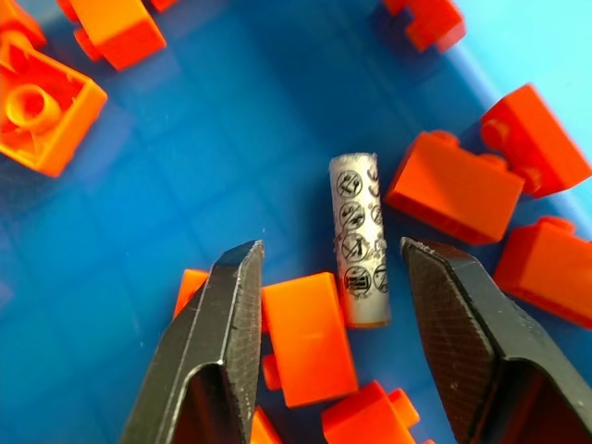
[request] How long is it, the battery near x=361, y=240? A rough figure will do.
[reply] 5 centimetres
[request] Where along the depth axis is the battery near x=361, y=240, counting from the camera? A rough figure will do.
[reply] 10 centimetres
